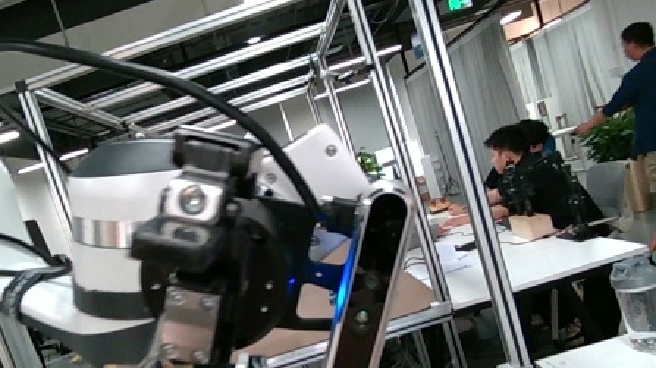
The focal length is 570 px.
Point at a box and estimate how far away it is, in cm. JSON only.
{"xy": [533, 227], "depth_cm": 258.5}
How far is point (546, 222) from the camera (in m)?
2.537
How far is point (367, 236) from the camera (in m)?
0.283
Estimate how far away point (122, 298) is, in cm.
34.1
